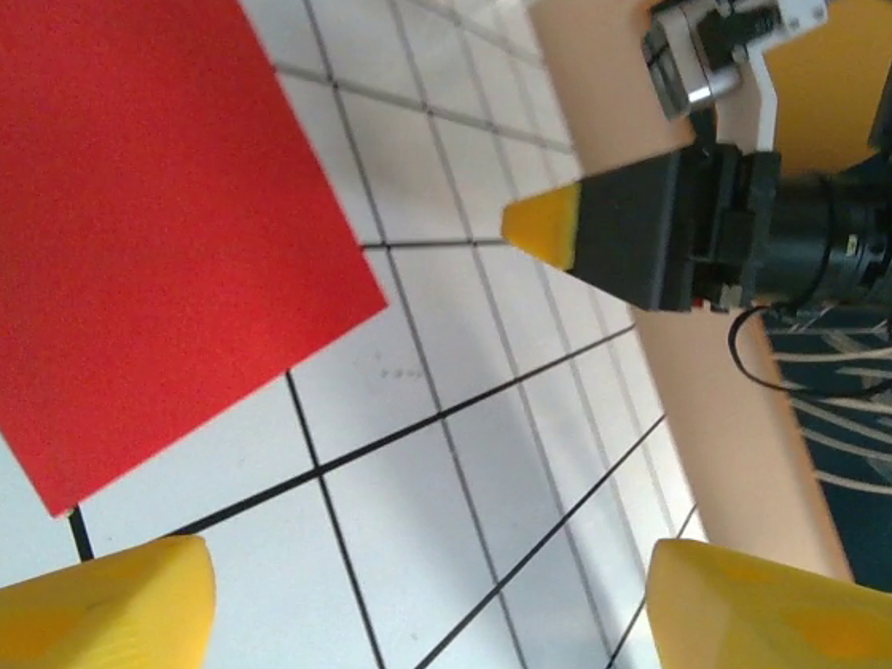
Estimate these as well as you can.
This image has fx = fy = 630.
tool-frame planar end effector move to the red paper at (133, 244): Left by 10.8 centimeters, then up by 0.1 centimeters
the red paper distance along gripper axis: 15.3 centimeters
